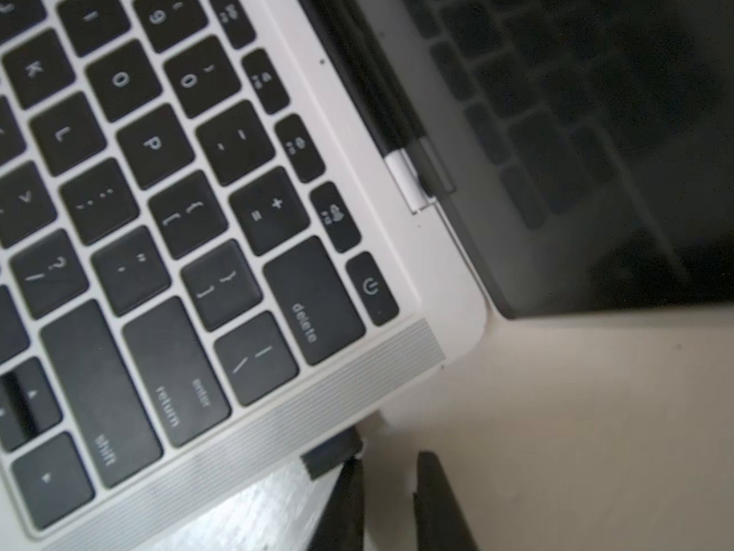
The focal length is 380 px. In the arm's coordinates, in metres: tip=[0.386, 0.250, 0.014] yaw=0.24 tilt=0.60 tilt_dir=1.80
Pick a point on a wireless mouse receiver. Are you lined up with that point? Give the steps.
Wireless mouse receiver: at (332, 451)
Where the gripper would land if lowered straight down: (379, 482)
Gap right in the image ≈ -0.012 m
Gap up in the image ≈ 0.008 m
Image right, in the arm's axes = (cos(yaw), sin(yaw)) = (cos(0.24), sin(0.24)) = (0.971, 0.238)
Image up, in the arm's axes = (-sin(yaw), cos(yaw)) = (-0.238, 0.971)
Move = gap right × image right + gap up × image up = -0.012 × (0.971, 0.238) + 0.008 × (-0.238, 0.971) = (-0.014, 0.005) m
New position = tip + move = (0.386, 0.250) + (-0.014, 0.005) = (0.372, 0.255) m
Distance to move = √((-0.014)² + 0.005²) = 0.015 m
Lined up (within 0.02 m)? 0.015 < 0.02, so yes
